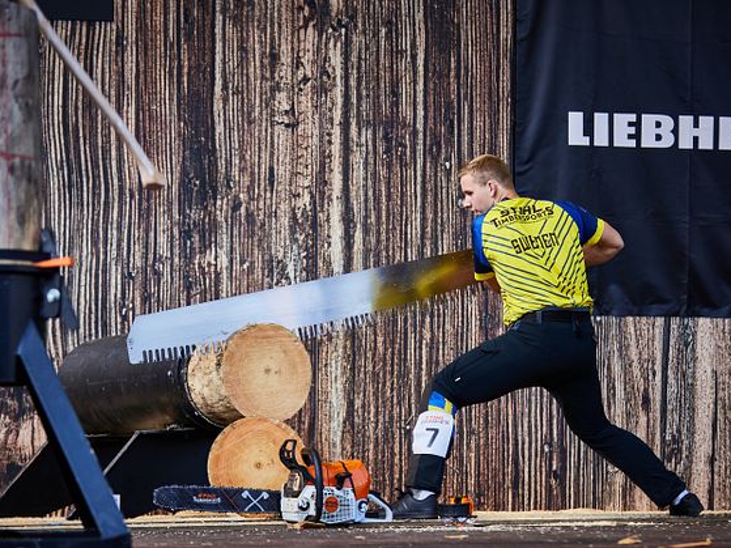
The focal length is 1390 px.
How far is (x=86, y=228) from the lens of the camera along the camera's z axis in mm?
7817

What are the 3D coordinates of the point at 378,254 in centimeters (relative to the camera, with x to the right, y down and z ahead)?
(8, -11, 803)

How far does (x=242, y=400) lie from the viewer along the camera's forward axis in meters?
6.75

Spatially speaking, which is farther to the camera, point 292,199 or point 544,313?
point 292,199

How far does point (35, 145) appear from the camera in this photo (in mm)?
3435

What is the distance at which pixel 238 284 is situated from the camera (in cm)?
791

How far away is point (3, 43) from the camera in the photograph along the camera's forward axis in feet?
11.0

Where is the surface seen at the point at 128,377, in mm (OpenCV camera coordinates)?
(-1204, 526, 7059)

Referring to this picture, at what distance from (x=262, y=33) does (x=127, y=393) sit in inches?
89.5

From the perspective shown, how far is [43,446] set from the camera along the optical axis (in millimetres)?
7144

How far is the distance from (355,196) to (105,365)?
70.4 inches

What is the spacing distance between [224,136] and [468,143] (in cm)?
143

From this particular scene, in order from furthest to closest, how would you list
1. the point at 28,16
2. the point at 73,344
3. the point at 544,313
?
the point at 73,344 > the point at 544,313 > the point at 28,16

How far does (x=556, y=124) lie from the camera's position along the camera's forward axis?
8116 millimetres

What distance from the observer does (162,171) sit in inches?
308

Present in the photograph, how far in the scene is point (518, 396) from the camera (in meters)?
8.21

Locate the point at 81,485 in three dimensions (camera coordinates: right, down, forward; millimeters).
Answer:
(-662, 495, 3238)

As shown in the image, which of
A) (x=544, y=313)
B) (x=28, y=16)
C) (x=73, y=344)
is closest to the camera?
(x=28, y=16)

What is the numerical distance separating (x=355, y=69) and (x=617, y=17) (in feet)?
5.19

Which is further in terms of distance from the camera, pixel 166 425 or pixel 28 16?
pixel 166 425

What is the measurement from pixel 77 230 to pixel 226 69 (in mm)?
1249

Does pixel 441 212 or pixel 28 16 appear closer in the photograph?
pixel 28 16

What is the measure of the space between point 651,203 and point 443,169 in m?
1.24
